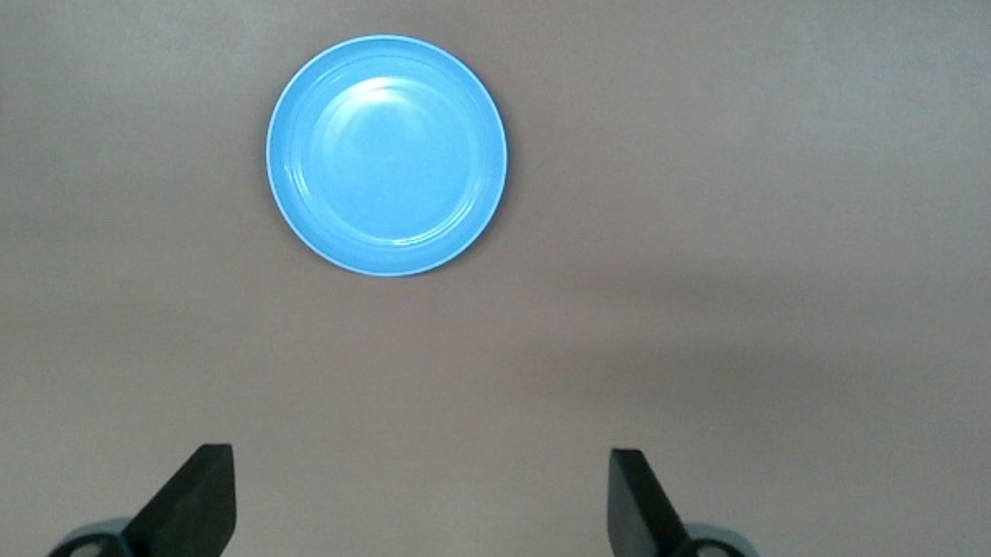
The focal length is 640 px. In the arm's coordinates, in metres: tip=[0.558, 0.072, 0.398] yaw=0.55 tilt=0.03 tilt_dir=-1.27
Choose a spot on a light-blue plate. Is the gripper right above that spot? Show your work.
Light-blue plate: pixel (387, 135)
Going straight down, the gripper lands at: (456, 231)
Gap right in the picture ≈ -0.058 m
Gap up in the picture ≈ 0.082 m
Picture right, in the arm's axes = (cos(yaw), sin(yaw)) = (cos(0.55), sin(0.55)) = (0.853, 0.523)
Picture up, in the arm's axes = (-sin(yaw), cos(yaw)) = (-0.523, 0.853)
Move = gap right · picture right + gap up · picture up = -0.058 · (0.853, 0.523) + 0.082 · (-0.523, 0.853) = (-0.092, 0.040) m
Goal = tip + move = (0.558, 0.072) + (-0.092, 0.040) = (0.466, 0.112) m
Distance to move = √((-0.092)² + 0.040²) = 0.100 m
Lined up (within 0.02 m)? 0.100 ≥ 0.02, so no
